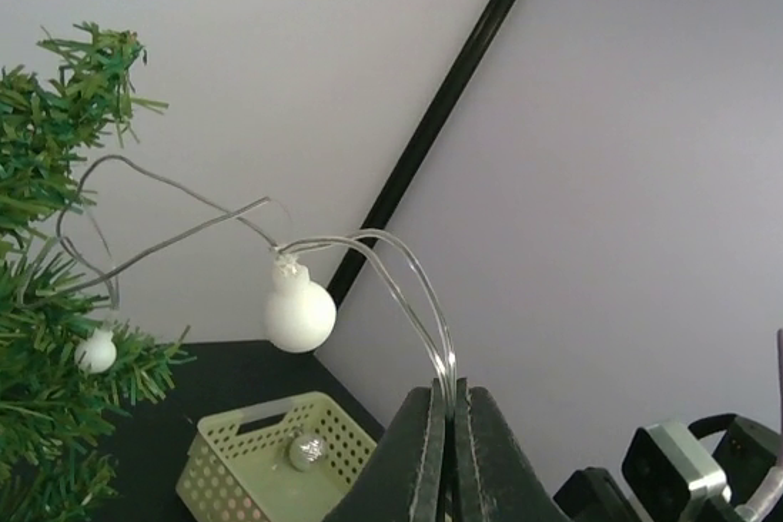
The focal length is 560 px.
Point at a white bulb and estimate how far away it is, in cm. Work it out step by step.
Location: (94, 354)
Edges: (95, 331), (95, 372)
Size in the image = 372 − 331 = 41 px
Real size ≈ 1.7 cm
Distance from the camera = focal length × real size / size in the image = 560 × 1.7 / 41 = 23.2 cm
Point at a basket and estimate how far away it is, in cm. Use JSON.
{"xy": [256, 507], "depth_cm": 52.7}
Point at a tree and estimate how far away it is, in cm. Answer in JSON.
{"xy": [50, 410], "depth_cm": 21.8}
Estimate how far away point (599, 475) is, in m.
0.33
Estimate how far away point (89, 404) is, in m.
0.23
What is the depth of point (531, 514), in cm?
5.5
